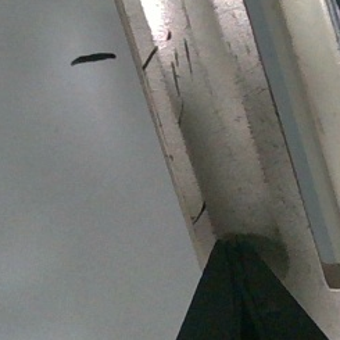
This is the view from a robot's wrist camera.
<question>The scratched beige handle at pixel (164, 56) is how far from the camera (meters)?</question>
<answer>The camera is 0.09 m from the scratched beige handle at pixel (164, 56).</answer>
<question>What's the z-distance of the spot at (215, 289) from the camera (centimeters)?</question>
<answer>About 9 cm.</answer>
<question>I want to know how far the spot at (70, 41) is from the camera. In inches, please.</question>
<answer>Close to 9 in.</answer>
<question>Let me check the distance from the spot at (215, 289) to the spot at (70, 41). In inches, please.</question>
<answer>Around 7 in.</answer>
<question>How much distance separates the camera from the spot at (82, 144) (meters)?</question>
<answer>0.24 m from the camera.</answer>
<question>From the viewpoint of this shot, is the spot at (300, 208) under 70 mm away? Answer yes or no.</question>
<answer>No</answer>
